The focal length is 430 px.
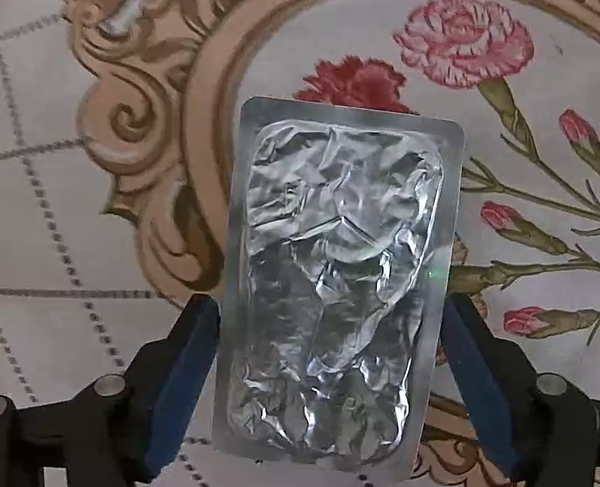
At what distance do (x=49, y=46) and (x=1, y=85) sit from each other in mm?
35

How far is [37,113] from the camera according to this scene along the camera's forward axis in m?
0.167

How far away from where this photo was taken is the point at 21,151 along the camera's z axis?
0.168 meters

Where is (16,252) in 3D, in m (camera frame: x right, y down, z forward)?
(-0.133, 0.009, 0.168)

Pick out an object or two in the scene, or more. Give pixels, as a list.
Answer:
- crinkled foil blister pack (335, 285)

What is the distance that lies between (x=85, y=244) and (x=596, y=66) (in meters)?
0.235

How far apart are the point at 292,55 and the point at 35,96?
12.6 cm

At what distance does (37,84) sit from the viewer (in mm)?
167

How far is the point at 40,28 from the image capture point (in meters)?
0.167

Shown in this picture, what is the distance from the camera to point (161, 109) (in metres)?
0.161

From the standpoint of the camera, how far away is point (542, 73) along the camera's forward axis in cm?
14.4

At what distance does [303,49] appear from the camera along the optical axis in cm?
15.4

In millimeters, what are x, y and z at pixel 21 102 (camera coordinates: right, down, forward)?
(-138, -63, 168)

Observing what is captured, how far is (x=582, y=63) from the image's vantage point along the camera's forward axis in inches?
5.58

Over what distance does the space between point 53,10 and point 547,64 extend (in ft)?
0.778
